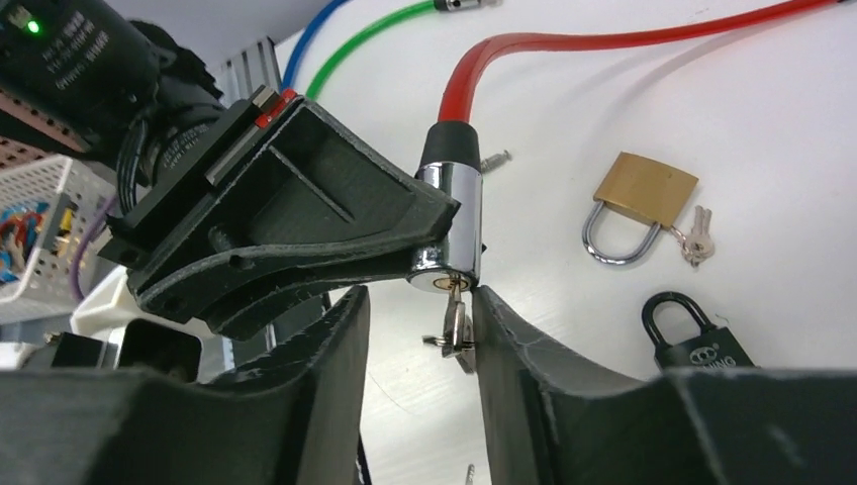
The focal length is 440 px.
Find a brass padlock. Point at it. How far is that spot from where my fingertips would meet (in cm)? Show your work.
Where the fingertips would meet: at (421, 293), depth ≈ 15.0 cm
Brass padlock: at (644, 191), depth ≈ 36.5 cm
Forward = object depth − fingertip depth = 36.5 − 15.0 = 21.5 cm
Right of the fingertips ≈ 18.5 cm
Down from the fingertips ≈ -6.1 cm
Distance = √(forward² + right² + down²) = √(21.5² + 18.5² + (-6.1)²) = 29.0 cm
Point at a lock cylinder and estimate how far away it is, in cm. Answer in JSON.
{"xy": [448, 260], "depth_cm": 13.6}
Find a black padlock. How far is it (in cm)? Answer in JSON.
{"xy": [712, 351], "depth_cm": 29.6}
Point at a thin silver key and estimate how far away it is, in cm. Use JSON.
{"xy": [697, 247], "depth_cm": 34.6}
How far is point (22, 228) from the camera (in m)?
0.643
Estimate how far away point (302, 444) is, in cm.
6.3
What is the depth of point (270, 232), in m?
0.169
